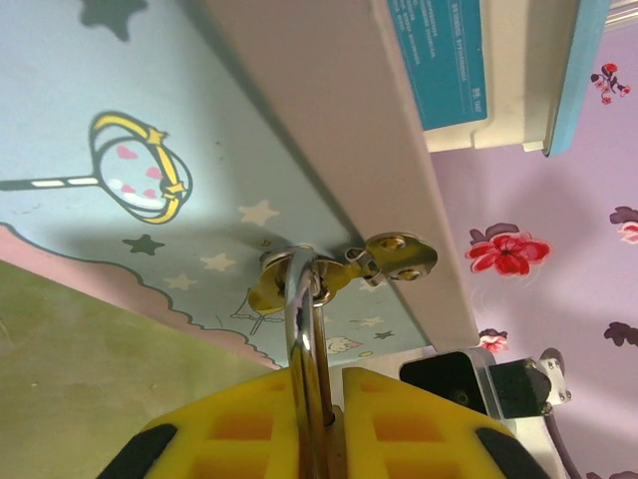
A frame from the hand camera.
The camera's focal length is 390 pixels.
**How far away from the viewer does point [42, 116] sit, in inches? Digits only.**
2.1

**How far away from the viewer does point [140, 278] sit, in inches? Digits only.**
3.6

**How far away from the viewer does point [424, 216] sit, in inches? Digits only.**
2.9

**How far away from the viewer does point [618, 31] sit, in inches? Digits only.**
24.5

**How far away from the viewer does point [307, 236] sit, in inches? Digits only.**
3.1

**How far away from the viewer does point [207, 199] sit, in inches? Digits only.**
2.7

